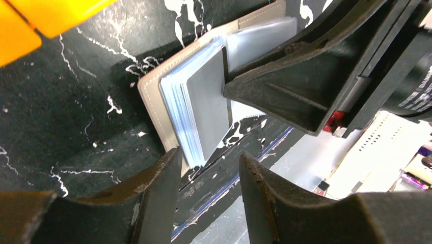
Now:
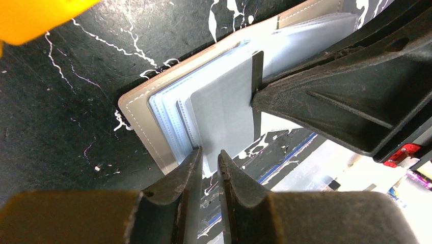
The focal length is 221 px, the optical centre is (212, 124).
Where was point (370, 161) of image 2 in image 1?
[355, 160]
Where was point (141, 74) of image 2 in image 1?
[126, 69]
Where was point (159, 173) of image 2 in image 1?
[148, 154]
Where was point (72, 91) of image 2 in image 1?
[76, 79]
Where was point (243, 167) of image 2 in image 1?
[223, 157]
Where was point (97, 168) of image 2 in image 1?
[94, 144]
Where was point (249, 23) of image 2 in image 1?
[208, 29]
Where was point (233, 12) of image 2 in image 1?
[193, 22]
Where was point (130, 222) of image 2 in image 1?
on the gripper
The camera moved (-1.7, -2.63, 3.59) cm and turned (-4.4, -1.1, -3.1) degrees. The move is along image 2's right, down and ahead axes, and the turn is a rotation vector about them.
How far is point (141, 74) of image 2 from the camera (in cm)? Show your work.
Same point in image 1: (126, 69)
Lens distortion: small
Corrected for the turn = (126, 69) rotated by (4.4, 1.1, 3.1) degrees = (133, 46)
Parallax in y = 46 − 74 = -28 px
Pixels from centre = 46 − 124 = -78 px
Depth = (focal length × move down − pixels from centre × move ahead) ÷ parallax = (221 × (-2.63) − (-78) × 3.59) ÷ (-28) = (-581.23 − (-280.02)) ÷ (-28) = -301.21 ÷ (-28) = 10.8 cm
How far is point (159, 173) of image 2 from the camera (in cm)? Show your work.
Same point in image 1: (148, 154)
Lens distortion: small
Corrected for the turn = (148, 154) rotated by (4.4, 1.1, 3.1) degrees = (152, 133)
Parallax in y = 133 − 173 = -40 px
Pixels from centre = 133 − 124 = 9 px
Depth = (focal length × move down − pixels from centre × move ahead) ÷ parallax = (221 × (-2.63) − 9 × 3.59) ÷ (-40) = (-581.23 − 32.31) ÷ (-40) = -613.54 ÷ (-40) = 15.3 cm
